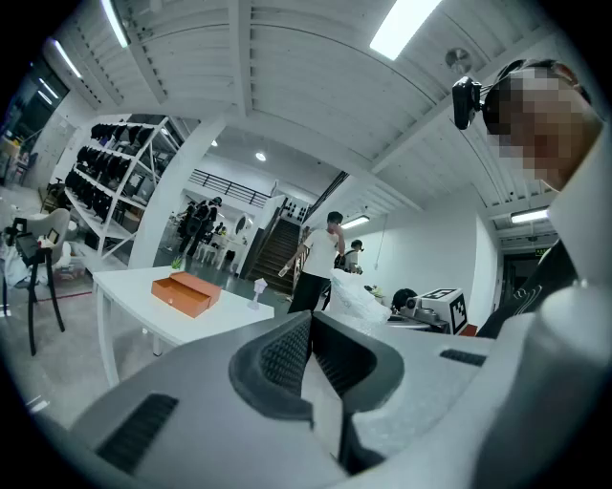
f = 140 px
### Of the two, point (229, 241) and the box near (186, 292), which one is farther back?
Point (229, 241)

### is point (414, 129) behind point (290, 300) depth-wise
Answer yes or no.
No

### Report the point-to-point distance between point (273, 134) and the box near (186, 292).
Approx. 2.05 m

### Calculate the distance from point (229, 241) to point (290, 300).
Approx. 1.93 m

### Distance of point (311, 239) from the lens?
Approx. 1.68 m

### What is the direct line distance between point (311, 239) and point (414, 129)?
Approx. 1.69 m

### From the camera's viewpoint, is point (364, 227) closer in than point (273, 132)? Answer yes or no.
No

